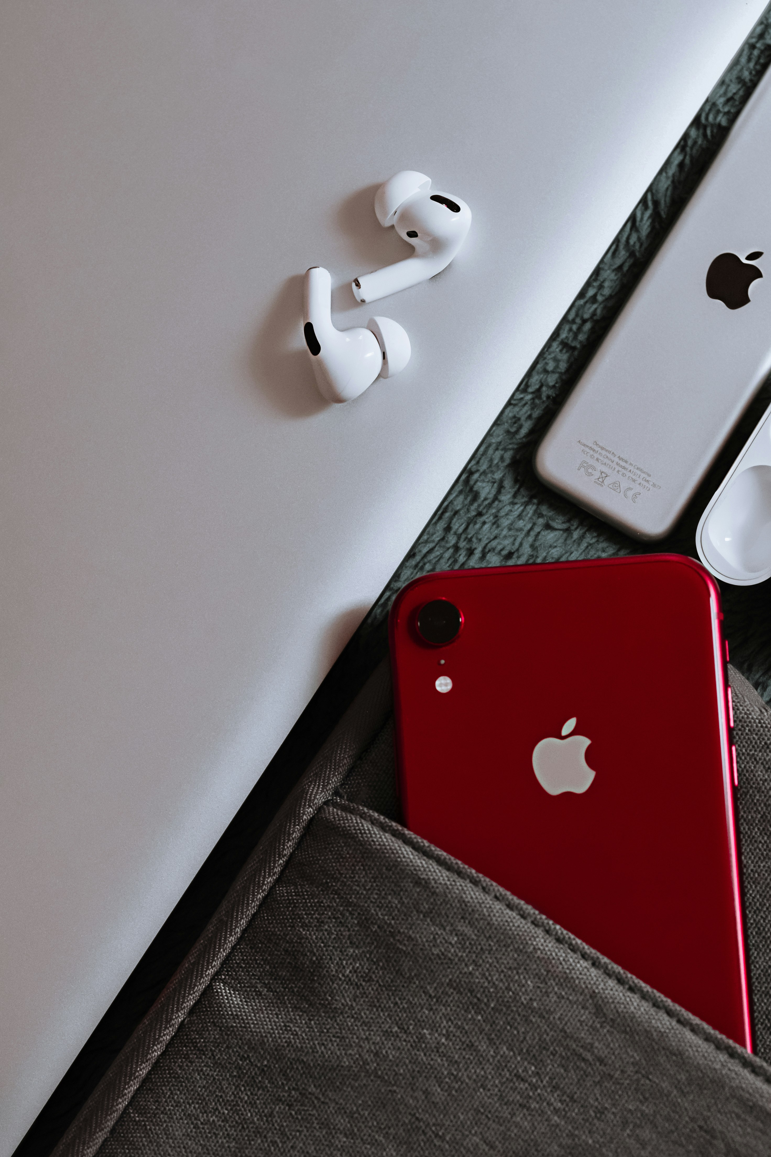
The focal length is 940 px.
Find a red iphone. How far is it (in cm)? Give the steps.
Pixel: (585, 756)
Endpoints: (477, 572), (748, 1047)
Size in the image = sqrt((748 - 477)^2 + (1047 - 572)^2) = 547 px
Actual size ≈ 12.8 cm
Depth = focal length * actual size / size in the image = 940 * 12.8 / 547 = 22.0 cm
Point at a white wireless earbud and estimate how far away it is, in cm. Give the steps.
Pixel: (348, 346)
Endpoints: (305, 274), (375, 378)
Size in the image = sqrt((375 - 305)^2 + (378 - 274)^2) = 125 px
Actual size ≈ 2.7 cm
Depth = focal length * actual size / size in the image = 940 * 2.7 / 125 = 20.3 cm
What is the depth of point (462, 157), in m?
0.216
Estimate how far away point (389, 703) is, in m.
0.231
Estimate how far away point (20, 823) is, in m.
0.208
